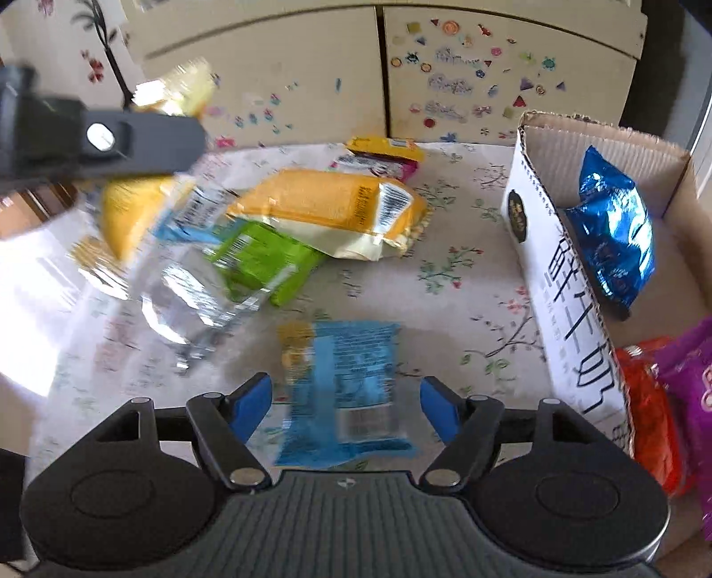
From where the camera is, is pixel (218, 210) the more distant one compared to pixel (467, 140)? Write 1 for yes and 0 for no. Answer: 0
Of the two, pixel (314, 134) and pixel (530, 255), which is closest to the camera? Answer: Pixel (530, 255).
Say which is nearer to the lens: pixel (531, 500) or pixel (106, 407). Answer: Pixel (531, 500).
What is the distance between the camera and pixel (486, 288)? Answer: 7.8 in.
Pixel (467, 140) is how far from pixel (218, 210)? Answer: 10.2 in.
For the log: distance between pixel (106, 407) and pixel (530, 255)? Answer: 11.9 in.
